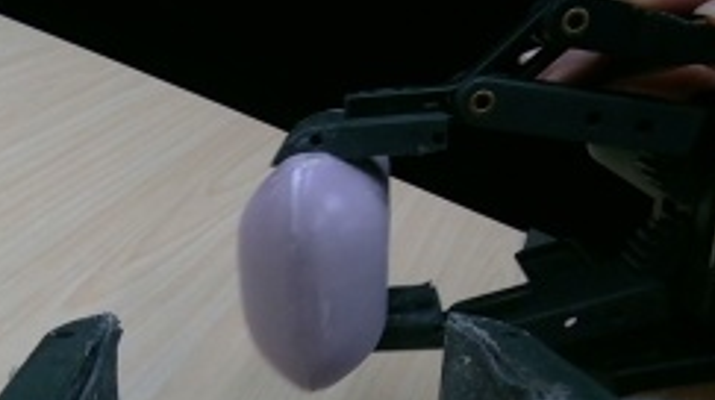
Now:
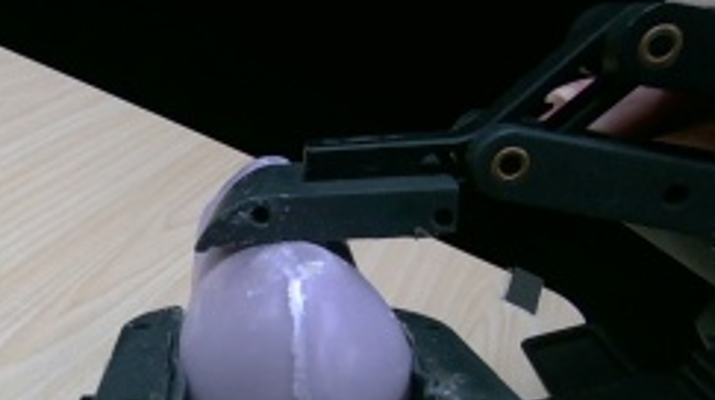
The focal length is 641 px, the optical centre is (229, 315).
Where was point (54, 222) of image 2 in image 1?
[110, 188]
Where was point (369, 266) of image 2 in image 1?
[394, 226]
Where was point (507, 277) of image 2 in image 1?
[523, 238]
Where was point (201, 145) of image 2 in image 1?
[236, 120]
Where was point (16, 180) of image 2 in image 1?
[73, 153]
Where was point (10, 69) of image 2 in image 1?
[58, 54]
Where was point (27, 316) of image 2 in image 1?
[94, 266]
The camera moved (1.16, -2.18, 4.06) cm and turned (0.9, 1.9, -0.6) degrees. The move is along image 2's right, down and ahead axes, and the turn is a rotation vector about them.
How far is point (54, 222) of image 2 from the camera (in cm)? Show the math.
Match in image 1: (110, 188)
Lens distortion: small
Without the rotation = (110, 188) rotated by (-0.9, -1.9, 0.6) degrees = (90, 196)
Parallax in x = 90 - 54 = 36 px
Pixels from centre = 90 - 229 = -139 px
Depth = (focal length * move right - pixels from centre * move ahead) / parallax = (641 * 1.16 - (-139) * 4.06) / 36 = (743.56 - (-564.34)) / 36 = 1307.9 / 36 = 36.3 cm
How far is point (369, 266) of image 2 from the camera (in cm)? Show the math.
Match in image 1: (394, 226)
Lens distortion: small
Without the rotation = (394, 226) rotated by (-0.9, -1.9, 0.6) degrees = (372, 239)
Parallax in y = 239 - 266 = -27 px
Pixels from centre = 239 - 315 = -76 px
Depth = (focal length * move down - pixels from centre * move ahead) / parallax = (641 * (-2.18) - (-76) * 4.06) / (-27) = (-1397.38 - (-308.56)) / (-27) = -1088.82 / (-27) = 40.3 cm
